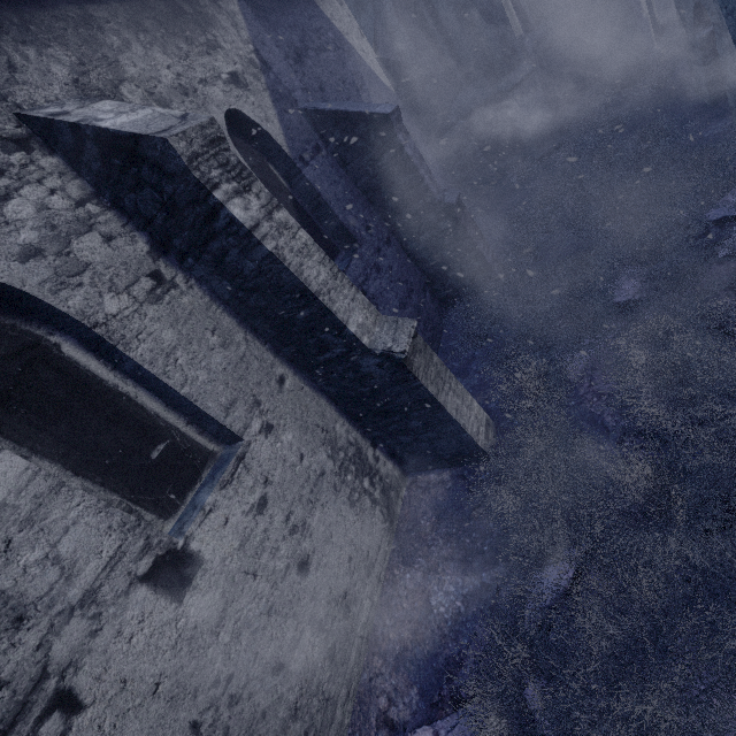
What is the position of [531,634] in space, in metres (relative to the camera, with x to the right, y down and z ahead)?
(1.38, 2.24, 3.10)

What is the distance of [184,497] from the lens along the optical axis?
3711 mm

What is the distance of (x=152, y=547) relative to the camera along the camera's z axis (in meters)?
3.06

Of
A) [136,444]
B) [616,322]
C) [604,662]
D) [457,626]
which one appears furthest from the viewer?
[616,322]

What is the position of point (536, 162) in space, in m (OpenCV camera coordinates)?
(4.96, -6.04, 10.84)

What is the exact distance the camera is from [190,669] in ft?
9.89

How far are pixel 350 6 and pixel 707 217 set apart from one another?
12.0m

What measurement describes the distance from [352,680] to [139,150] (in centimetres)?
566

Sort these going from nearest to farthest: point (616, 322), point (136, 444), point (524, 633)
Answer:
1. point (524, 633)
2. point (136, 444)
3. point (616, 322)

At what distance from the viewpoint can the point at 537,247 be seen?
758cm

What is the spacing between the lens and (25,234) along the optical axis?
3033 millimetres

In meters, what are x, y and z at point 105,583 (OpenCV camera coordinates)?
(-1.98, 1.63, 2.78)

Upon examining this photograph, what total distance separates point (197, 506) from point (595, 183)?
30.2 feet

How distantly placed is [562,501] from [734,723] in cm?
172

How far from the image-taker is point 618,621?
2848 mm

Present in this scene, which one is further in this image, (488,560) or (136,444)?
(488,560)

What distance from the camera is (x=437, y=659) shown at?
3.78 metres

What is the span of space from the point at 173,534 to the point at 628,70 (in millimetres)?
15655

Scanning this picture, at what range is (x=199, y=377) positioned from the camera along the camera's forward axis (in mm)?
3771

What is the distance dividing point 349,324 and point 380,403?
126cm

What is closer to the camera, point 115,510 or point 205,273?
point 115,510

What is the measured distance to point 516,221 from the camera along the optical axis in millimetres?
9055
